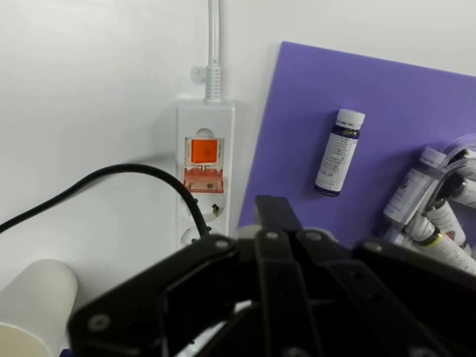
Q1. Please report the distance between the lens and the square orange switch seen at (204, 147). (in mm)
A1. 306

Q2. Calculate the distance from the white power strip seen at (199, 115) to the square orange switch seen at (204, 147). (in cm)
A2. 2.7

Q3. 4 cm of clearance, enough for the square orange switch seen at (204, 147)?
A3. yes

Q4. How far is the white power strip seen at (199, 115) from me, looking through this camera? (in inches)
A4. 11.6

